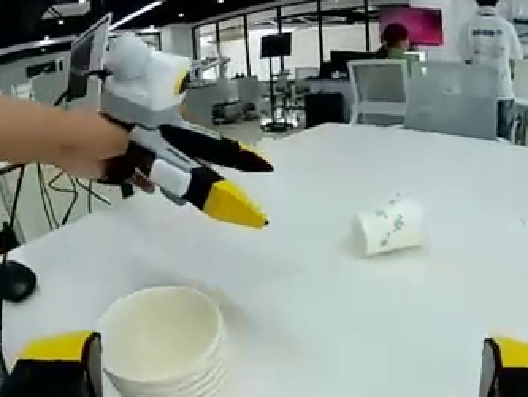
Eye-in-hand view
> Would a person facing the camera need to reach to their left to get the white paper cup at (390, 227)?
Yes
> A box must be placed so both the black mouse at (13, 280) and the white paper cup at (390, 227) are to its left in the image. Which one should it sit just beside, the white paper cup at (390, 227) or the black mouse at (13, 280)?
The white paper cup
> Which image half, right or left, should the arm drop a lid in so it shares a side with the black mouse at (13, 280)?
Left
